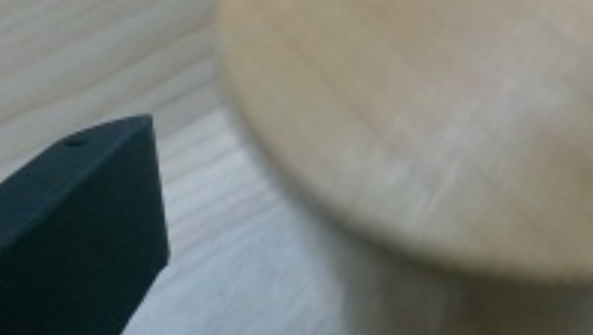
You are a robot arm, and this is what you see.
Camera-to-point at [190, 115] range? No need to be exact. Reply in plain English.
I'd estimate 189 millimeters.
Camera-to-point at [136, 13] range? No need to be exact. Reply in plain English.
I'd estimate 213 millimeters.
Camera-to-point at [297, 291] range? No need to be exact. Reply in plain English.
I'd estimate 160 millimeters.
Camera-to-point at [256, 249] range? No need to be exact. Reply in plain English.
I'd estimate 167 millimeters.
